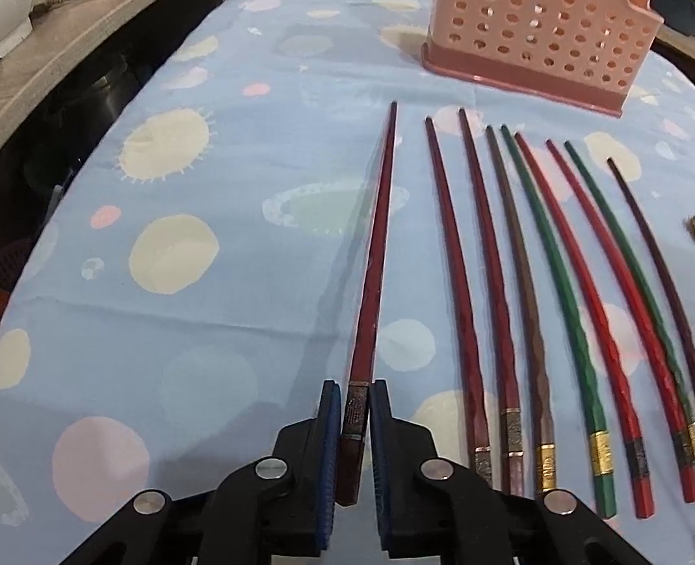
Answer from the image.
Input: Distance between the dark red chopstick at (374, 249) and the pink perforated utensil basket at (539, 38) please
I need it in inches.
Output: Roughly 8.5 in in a straight line.
Input: Give the depth of the dark red chopstick at (374, 249) relative to the camera. I need it in inches.
Output: I'd estimate 7.4 in.
Input: hey which is further back, the pink perforated utensil basket at (539, 38) or the spot at pixel (158, 9)
Output: The spot at pixel (158, 9) is further away.
Input: Give the 3D distance separating the spot at pixel (316, 385) and the spot at pixel (563, 80). I need it in inches.
Output: Close to 11.5 in.
Input: Give the depth of the spot at pixel (563, 80) relative to the camera. I need it in inches.
Output: About 10.1 in from the camera.
Input: Please give distance of the spot at pixel (158, 9) from the spot at pixel (298, 38). I need it in inches.
Output: About 11.9 in apart.
